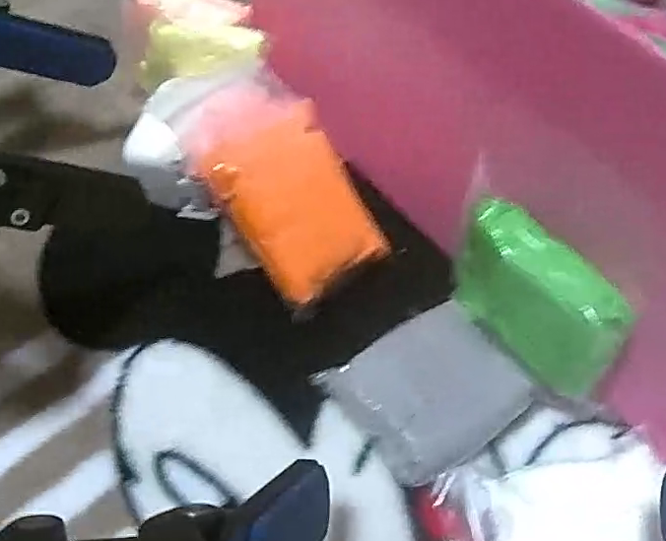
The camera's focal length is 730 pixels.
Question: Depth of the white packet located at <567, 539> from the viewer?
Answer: I'd estimate 17.2 cm.

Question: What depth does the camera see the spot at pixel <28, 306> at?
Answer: Close to 22.2 cm.

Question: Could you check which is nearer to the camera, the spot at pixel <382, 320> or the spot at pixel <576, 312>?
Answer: Should be the spot at pixel <576, 312>.

